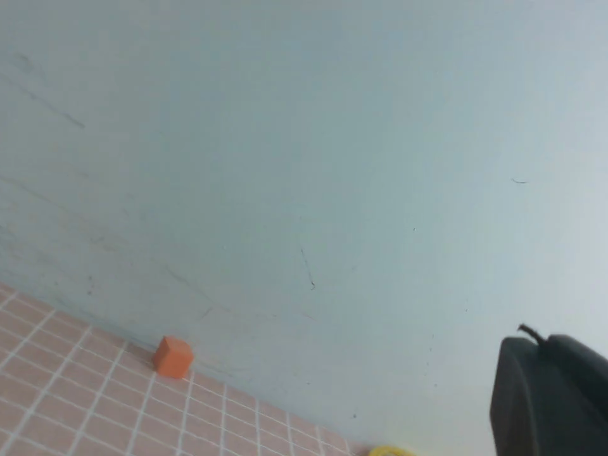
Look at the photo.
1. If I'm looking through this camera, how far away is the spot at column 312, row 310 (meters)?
Approximately 0.793 meters.
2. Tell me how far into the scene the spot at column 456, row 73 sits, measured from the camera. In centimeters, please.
72.9 centimeters from the camera.
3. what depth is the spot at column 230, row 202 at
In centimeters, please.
Close to 74.0 centimeters.
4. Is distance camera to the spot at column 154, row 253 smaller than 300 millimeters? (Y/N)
N
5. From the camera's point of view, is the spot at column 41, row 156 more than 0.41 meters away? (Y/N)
Y
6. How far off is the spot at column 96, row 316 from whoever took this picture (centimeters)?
Depth: 75.4 centimeters.
